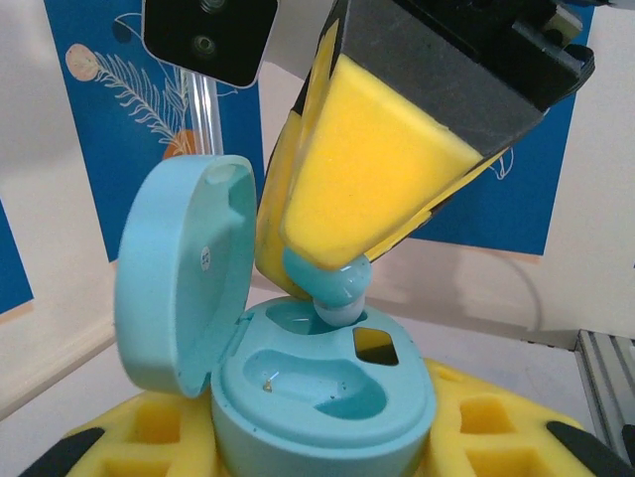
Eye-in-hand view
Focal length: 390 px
Between point (x=121, y=48) and the light blue charging case at (x=327, y=397), how far is it?
721 mm
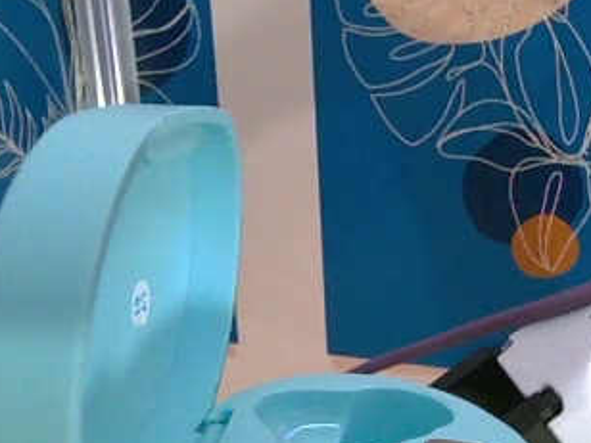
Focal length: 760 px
Between point (x=455, y=269) and point (x=41, y=346), how far is it?
695 mm
